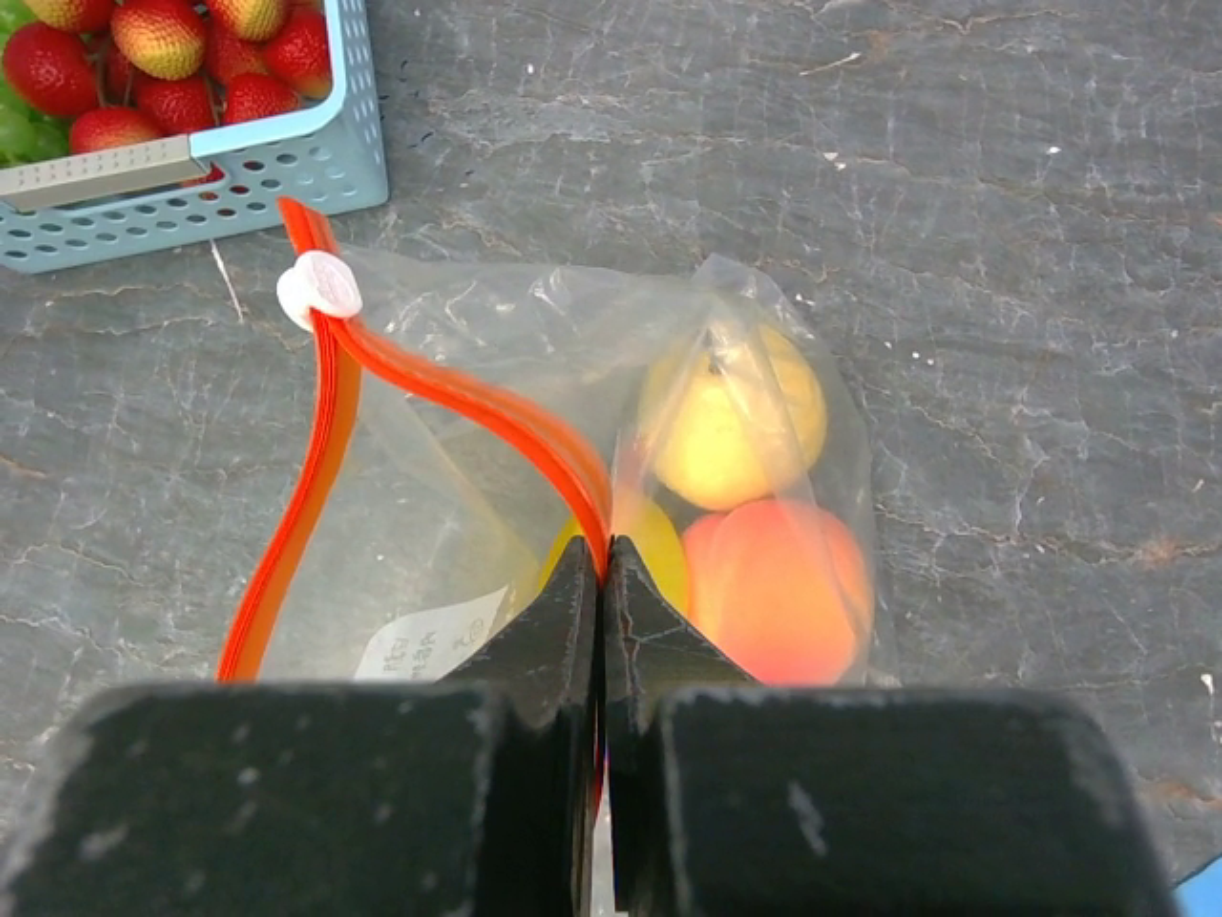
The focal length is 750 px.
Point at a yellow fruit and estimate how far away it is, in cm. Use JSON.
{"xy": [732, 430], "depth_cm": 30.9}
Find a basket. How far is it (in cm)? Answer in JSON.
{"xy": [107, 205], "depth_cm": 32.2}
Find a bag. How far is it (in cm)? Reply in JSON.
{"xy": [722, 390], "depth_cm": 31.6}
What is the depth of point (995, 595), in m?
0.325
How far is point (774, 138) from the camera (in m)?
0.376
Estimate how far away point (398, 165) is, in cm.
38.0
